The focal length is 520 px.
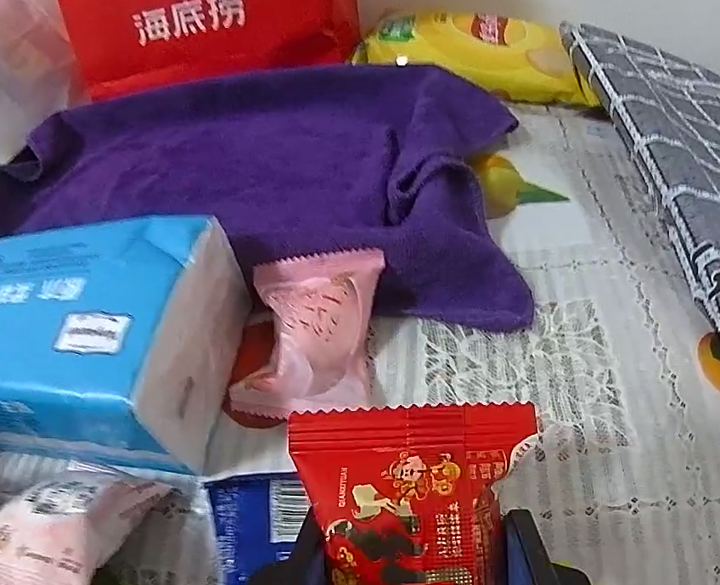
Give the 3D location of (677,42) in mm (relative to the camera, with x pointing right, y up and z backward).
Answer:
(304, 272, -417)

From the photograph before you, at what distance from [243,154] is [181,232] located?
168mm

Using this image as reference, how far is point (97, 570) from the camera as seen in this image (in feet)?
0.420

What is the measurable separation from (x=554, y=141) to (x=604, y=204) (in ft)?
0.243

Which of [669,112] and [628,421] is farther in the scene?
[669,112]

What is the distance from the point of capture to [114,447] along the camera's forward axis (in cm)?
16.0

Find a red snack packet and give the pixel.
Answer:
[409,527]

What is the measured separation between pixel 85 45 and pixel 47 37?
2.90 inches

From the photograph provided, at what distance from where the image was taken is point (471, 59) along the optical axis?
36.1 cm

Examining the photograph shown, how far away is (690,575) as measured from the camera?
0.416ft

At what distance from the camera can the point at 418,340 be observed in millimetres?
211

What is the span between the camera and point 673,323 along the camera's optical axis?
0.664 feet

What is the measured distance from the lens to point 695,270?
8.11 inches

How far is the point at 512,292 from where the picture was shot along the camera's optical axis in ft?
0.702

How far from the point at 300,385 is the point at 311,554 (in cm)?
9.3

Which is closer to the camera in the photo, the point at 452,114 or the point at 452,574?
the point at 452,574

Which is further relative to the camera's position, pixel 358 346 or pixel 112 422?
pixel 358 346

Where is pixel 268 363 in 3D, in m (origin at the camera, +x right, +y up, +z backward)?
(-0.038, -0.028, -0.211)
